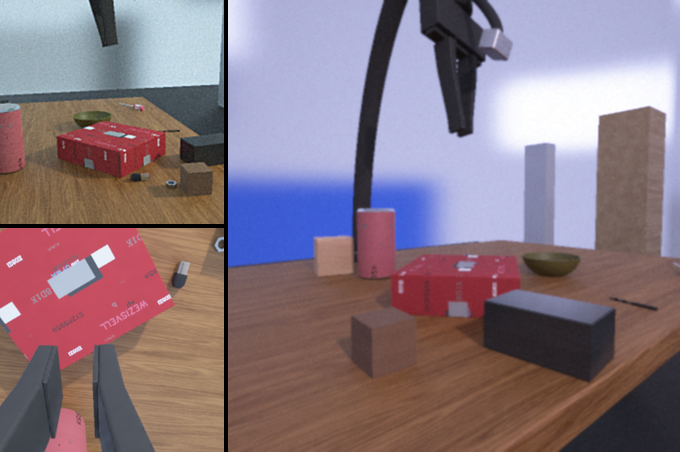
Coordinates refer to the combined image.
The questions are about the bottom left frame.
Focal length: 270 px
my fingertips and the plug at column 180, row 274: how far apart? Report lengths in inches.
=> 9.7 inches
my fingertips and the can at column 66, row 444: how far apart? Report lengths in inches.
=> 9.3 inches
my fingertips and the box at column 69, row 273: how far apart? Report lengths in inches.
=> 7.0 inches
